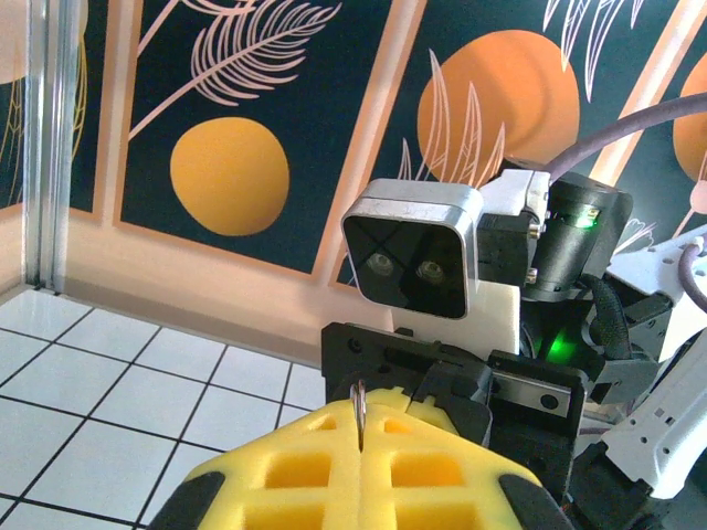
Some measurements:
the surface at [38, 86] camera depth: 57.2 cm
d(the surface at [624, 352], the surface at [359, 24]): 51.1 cm
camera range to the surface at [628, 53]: 57.6 cm
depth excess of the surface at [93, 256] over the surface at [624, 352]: 45.8 cm
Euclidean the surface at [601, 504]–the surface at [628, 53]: 55.3 cm
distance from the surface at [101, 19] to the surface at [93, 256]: 34.5 cm
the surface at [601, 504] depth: 41.9 cm
